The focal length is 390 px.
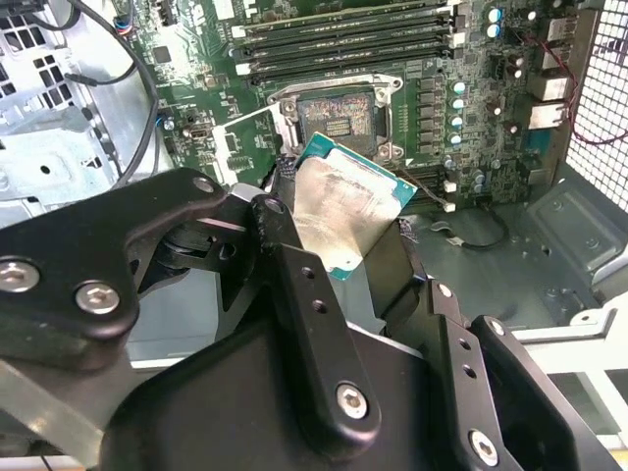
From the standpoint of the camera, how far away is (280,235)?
100 millimetres

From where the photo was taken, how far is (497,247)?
0.31 m

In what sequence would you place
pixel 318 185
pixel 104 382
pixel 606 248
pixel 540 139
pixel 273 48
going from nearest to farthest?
pixel 104 382 < pixel 318 185 < pixel 606 248 < pixel 273 48 < pixel 540 139

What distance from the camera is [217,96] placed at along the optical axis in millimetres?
299

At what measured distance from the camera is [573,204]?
0.26 metres

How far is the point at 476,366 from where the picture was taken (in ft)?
0.29

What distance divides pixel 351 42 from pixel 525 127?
0.14m

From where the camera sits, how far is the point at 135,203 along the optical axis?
8.4 centimetres

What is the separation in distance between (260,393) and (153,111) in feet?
0.89

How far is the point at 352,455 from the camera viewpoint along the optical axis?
0.06 metres

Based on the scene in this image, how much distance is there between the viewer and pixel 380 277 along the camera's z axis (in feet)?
0.47

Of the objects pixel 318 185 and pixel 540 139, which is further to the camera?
pixel 540 139

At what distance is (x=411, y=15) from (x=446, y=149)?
10.7 cm

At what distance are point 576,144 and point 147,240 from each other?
294 millimetres

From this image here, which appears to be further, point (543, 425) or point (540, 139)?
point (540, 139)

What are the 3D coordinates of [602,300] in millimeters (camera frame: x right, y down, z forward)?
(166, 38, 219)

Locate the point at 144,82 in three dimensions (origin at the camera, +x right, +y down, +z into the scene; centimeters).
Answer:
(-12.4, -11.2, 28.8)

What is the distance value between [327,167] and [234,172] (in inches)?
8.38

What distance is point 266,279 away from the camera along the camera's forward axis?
8.9cm

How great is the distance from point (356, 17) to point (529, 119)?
0.466ft

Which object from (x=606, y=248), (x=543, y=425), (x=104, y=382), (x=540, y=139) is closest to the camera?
(x=104, y=382)

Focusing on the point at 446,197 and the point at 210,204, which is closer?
the point at 210,204

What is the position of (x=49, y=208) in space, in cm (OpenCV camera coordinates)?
(-18.1, -1.7, 26.5)
